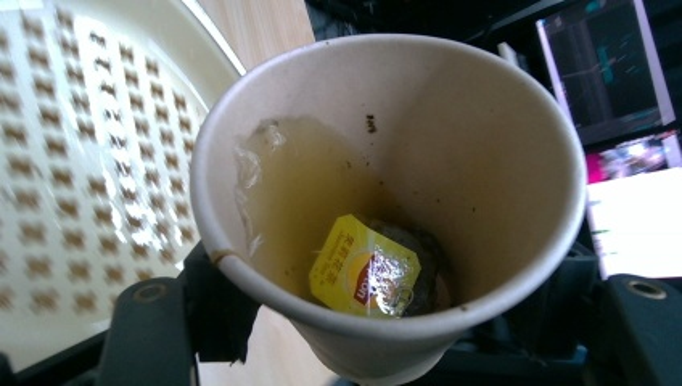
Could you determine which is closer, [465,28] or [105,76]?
[105,76]

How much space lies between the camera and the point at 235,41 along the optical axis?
347 millimetres

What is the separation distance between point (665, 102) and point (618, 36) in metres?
0.331

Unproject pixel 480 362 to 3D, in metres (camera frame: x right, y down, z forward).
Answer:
(0.531, 0.647, 1.322)

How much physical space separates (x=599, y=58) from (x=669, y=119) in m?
0.372

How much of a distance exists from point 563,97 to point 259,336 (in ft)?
5.894

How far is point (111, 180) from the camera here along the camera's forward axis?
0.136 meters

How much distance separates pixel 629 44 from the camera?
144.1 cm

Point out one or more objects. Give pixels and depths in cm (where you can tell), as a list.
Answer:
- yellow tea bag tag (364, 269)
- perforated strainer plate (89, 161): 13.2 cm
- paper cup (394, 193)

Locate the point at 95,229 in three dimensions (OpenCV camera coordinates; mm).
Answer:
(-89, 13, 126)

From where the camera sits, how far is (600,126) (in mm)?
1546

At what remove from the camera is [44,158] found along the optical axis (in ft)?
0.398

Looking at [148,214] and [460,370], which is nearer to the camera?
[148,214]

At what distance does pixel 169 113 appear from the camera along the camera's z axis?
6.35 inches

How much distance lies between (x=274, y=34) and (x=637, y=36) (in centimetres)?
171.7

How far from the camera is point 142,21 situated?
151 mm

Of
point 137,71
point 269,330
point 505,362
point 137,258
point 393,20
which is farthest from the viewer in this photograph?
point 393,20

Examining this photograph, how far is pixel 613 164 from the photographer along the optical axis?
154.6 cm
